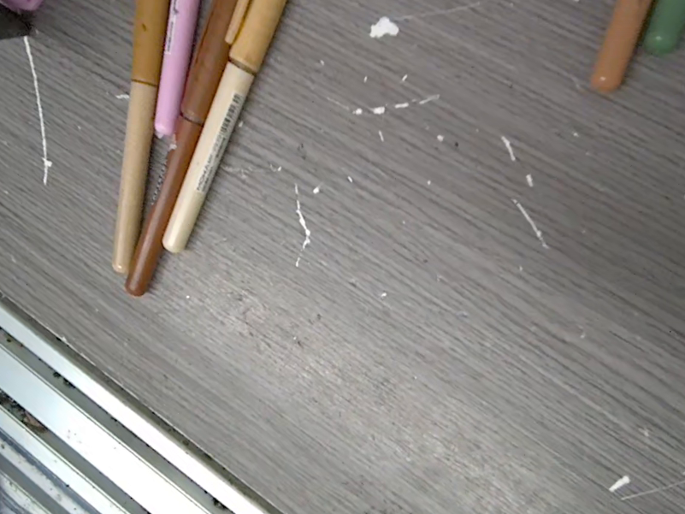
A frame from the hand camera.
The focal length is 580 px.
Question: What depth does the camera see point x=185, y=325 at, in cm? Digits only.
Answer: 26.7

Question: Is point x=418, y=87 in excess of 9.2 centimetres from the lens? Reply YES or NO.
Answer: YES

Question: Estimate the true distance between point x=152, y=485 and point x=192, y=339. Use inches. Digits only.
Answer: 2.9

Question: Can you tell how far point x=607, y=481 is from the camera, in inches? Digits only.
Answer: 8.4

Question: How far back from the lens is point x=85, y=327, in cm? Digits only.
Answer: 28.5

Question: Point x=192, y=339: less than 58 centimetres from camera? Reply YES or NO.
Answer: YES

